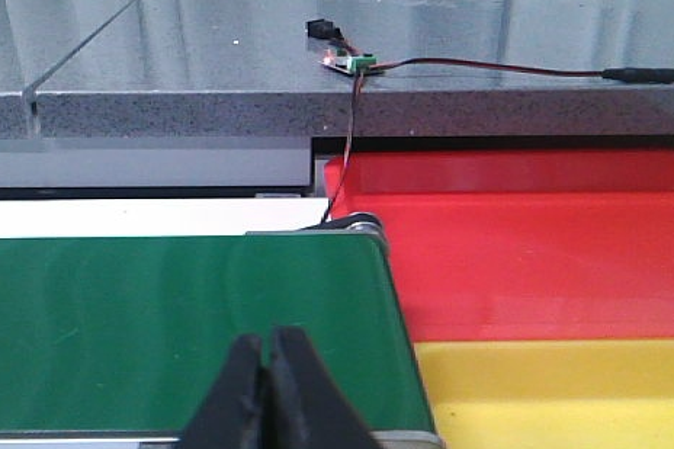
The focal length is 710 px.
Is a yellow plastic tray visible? yep
